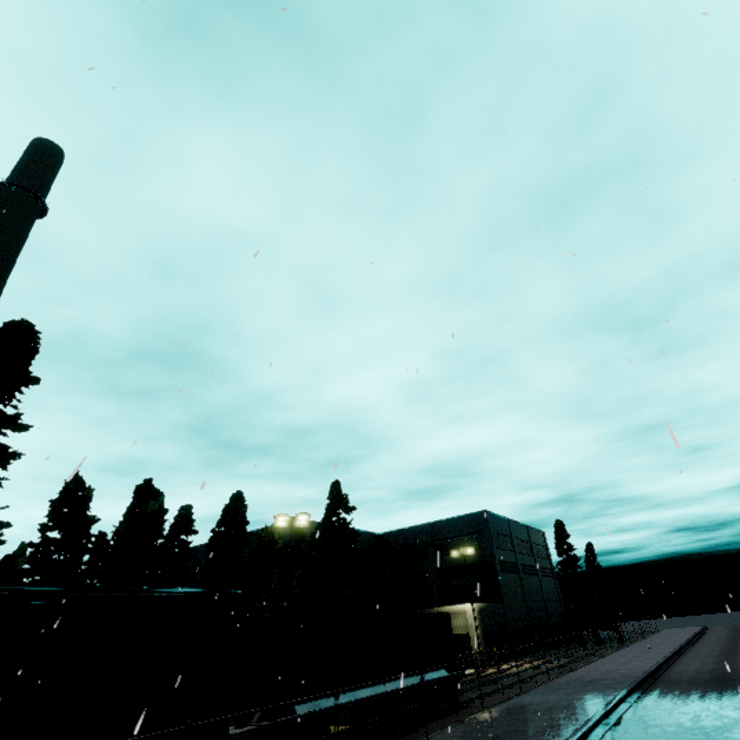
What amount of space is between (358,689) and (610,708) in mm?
10722

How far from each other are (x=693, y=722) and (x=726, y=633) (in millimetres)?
52636

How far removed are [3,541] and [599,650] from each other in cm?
4940

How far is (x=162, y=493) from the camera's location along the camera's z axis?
137 ft

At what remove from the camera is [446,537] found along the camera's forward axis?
56.7 m

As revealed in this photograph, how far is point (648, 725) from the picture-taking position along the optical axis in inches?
637

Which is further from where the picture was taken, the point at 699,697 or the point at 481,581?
the point at 481,581

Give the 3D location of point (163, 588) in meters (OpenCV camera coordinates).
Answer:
(-5.71, 6.22, 12.91)

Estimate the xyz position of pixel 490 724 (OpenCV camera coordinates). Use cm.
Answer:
(491, 1438, 1803)

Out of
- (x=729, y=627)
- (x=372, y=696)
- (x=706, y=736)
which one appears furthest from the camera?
(x=729, y=627)

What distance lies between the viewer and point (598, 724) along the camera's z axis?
654 inches

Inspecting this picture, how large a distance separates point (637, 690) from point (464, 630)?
77.4 feet

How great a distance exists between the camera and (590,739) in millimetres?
15036

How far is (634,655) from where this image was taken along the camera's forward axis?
37.2 metres

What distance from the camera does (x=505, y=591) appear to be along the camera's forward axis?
51.9 metres

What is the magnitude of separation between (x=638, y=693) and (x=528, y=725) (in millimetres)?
9038

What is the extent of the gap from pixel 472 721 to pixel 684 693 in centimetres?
1088

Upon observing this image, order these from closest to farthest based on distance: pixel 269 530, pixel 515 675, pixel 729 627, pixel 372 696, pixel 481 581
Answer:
pixel 372 696
pixel 515 675
pixel 269 530
pixel 481 581
pixel 729 627

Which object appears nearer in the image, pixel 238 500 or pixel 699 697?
pixel 699 697

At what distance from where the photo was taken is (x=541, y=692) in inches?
948

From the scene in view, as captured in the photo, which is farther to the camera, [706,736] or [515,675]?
[515,675]

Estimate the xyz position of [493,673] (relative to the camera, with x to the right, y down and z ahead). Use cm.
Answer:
(958, 2356, 3429)

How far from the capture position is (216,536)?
39.8m
